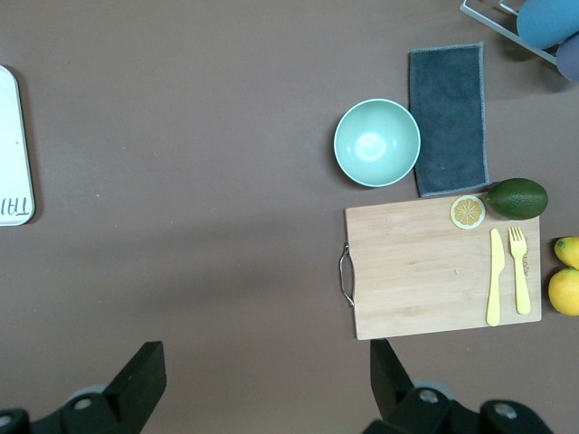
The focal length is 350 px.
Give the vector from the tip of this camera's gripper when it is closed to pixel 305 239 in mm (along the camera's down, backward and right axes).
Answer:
(-24, -443, 35)

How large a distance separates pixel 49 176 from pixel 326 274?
50.6 centimetres

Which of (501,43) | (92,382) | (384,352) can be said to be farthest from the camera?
(92,382)

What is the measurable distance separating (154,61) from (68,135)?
0.192 meters

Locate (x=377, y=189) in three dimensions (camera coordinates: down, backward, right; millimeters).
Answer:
(-49, -597, 147)

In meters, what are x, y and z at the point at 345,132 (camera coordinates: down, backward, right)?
(-0.138, -0.562, 0.086)

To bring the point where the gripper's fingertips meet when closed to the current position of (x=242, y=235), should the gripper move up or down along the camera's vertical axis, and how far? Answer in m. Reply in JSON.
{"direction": "up", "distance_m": 0.030}

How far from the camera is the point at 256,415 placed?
0.647 meters

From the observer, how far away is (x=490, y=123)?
582mm

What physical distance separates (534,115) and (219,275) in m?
0.600

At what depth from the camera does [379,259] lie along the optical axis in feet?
1.971

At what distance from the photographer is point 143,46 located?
56.9cm

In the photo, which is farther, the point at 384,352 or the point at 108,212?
the point at 108,212

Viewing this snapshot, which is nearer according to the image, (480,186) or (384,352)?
(384,352)

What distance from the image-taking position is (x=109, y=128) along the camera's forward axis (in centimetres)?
58.5

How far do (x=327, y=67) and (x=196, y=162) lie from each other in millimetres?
269

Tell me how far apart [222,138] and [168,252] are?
0.218 meters

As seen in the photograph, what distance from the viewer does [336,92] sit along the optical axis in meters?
0.577

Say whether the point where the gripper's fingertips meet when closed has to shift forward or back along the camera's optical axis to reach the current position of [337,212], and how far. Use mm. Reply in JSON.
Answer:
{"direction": "forward", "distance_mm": 438}

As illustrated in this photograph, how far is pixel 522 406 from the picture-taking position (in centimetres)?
9.6

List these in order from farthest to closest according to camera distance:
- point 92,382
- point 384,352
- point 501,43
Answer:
1. point 92,382
2. point 501,43
3. point 384,352

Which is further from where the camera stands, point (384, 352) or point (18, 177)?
point (18, 177)

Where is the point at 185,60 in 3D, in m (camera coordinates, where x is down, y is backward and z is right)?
(-0.260, -0.571, -0.173)

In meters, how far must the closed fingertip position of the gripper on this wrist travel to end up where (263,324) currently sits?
0.481

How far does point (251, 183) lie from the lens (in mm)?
596

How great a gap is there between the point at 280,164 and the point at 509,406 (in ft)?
1.715

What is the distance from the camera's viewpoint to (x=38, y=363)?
0.638m
